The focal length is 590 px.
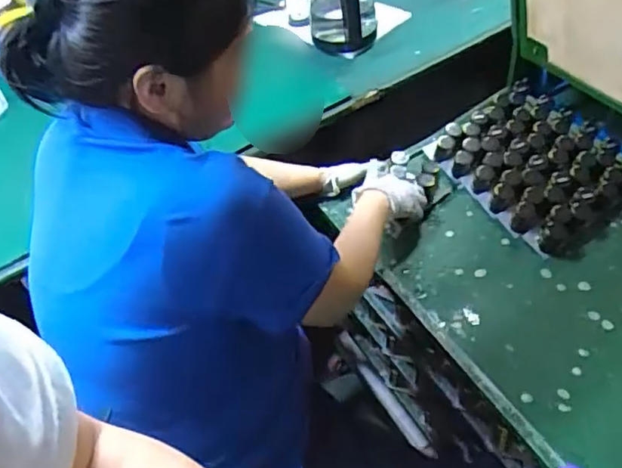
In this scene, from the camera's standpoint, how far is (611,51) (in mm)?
1034

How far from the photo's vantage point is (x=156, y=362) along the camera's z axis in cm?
77.4

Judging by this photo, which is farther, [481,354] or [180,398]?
[481,354]

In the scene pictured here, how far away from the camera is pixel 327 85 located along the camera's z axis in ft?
3.903

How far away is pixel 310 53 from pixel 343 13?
14.1 cm

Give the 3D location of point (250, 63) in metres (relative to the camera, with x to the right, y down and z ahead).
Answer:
(-0.114, -0.326, 1.114)

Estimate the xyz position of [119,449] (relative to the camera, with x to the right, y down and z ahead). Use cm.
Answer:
(-11.9, 13.4, 38.1)

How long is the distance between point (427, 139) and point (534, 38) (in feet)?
0.987

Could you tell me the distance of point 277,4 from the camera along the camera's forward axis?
4.731 ft

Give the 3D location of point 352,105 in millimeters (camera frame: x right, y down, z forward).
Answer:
(82, -255, 1150)

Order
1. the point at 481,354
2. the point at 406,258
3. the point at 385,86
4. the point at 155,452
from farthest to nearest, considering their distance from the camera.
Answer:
the point at 385,86, the point at 406,258, the point at 481,354, the point at 155,452

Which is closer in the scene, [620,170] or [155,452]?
[155,452]

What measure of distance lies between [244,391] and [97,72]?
44.7 centimetres

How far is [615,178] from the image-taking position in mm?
1038

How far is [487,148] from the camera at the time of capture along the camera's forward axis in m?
1.139

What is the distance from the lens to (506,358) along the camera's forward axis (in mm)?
889

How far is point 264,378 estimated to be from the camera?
803mm

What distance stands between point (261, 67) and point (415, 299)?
530 millimetres

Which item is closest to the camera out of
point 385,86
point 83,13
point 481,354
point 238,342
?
point 83,13

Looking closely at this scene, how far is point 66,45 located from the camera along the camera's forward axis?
0.585 meters

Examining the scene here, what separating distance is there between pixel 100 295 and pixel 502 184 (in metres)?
0.716

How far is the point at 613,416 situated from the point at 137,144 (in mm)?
712

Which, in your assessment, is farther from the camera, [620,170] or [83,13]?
[620,170]
